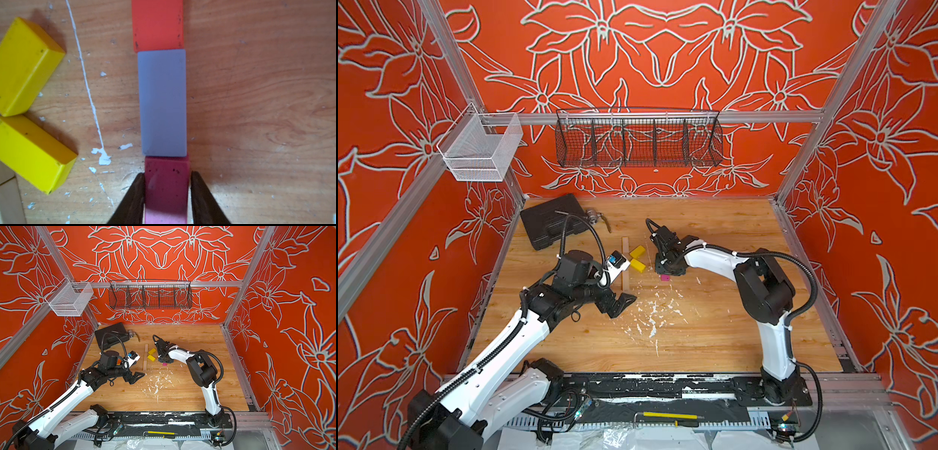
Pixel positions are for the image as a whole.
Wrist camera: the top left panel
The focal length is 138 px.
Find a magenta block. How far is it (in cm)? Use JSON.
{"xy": [167, 194], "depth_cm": 8.5}
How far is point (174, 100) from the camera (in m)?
0.083
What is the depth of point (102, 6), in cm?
9.7
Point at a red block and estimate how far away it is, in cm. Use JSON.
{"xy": [157, 15], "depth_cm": 8.0}
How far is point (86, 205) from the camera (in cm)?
11.7
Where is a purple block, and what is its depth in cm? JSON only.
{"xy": [162, 103], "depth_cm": 8.4}
